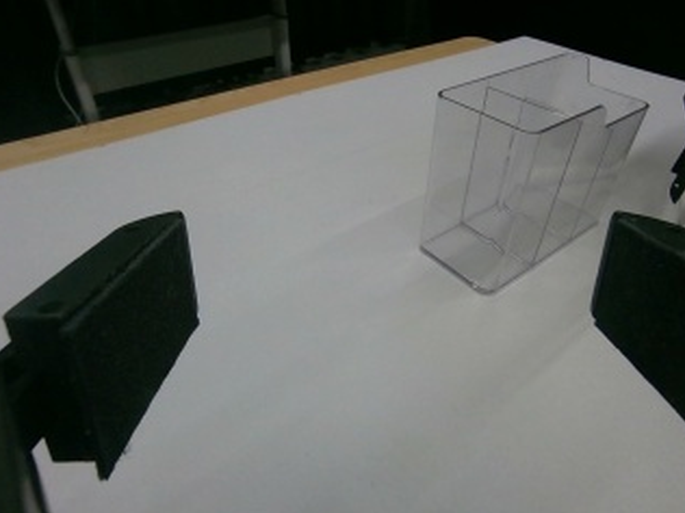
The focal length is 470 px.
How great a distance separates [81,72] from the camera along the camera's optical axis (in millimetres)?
1523

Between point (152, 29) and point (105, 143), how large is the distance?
60.17 inches

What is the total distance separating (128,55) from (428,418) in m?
1.75

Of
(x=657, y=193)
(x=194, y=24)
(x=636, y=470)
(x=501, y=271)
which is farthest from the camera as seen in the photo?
(x=194, y=24)

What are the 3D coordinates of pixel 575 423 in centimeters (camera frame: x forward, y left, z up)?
(20.7, -10.5, -7.5)

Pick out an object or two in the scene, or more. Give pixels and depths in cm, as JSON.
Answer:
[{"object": "organiser", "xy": [525, 167], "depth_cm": 21.8}]

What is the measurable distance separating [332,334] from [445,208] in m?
0.10

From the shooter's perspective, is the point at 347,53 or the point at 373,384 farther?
the point at 347,53

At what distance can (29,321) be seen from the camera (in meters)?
0.06

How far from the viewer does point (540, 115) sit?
0.28m

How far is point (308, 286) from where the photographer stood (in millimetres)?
280

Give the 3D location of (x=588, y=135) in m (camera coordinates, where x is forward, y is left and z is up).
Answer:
(0.236, -0.127, 0.063)

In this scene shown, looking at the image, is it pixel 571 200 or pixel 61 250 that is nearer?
pixel 571 200

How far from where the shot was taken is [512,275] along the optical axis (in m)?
0.28

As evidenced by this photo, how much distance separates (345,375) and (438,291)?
8.1 cm

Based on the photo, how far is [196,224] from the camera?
0.33 meters

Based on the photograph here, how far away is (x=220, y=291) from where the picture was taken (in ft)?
0.91

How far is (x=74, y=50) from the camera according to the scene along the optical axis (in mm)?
1482
